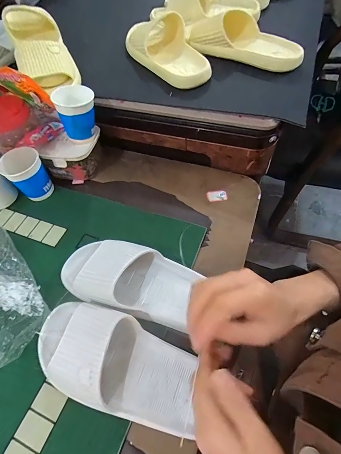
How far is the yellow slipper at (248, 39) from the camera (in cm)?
50.0
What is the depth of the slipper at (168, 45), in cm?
52.5
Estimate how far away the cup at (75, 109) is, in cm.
48.6
